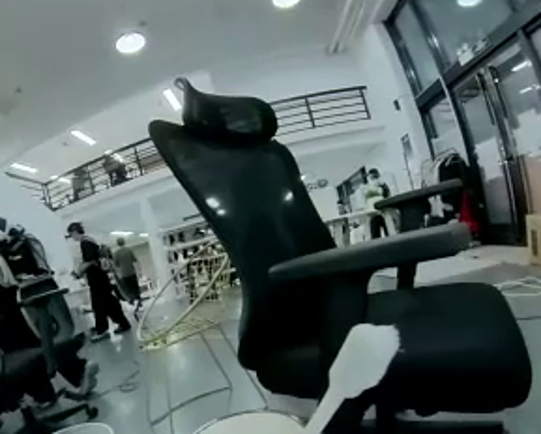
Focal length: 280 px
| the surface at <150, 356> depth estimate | 1942 millimeters |
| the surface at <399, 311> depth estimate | 584 millimeters |
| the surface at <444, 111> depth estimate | 4432 millimeters |
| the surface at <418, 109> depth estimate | 4971 millimeters |
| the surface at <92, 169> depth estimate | 5628 millimeters |
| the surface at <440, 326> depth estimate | 453 millimeters |
